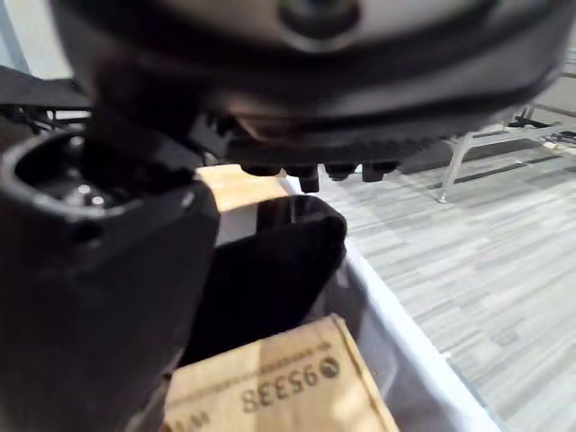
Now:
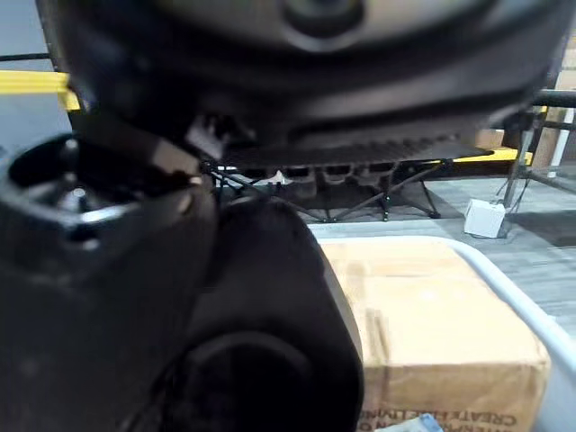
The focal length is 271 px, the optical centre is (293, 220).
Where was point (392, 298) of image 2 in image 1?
hidden
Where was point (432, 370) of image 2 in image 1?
hidden
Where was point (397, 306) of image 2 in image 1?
hidden
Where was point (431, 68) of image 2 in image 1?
on the gripper
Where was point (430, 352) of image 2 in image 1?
hidden
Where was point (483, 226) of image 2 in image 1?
hidden
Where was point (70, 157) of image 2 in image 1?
on the gripper
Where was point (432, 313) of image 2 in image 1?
hidden
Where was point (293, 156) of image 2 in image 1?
on the gripper
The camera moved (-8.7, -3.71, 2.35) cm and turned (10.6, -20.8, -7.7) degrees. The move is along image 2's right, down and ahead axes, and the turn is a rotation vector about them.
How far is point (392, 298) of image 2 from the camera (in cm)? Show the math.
In image 1: hidden, so can't triangulate
Depth ~ 20.2 cm
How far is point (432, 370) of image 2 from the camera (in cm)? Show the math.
In image 1: hidden, so can't triangulate
Depth ~ 15.0 cm
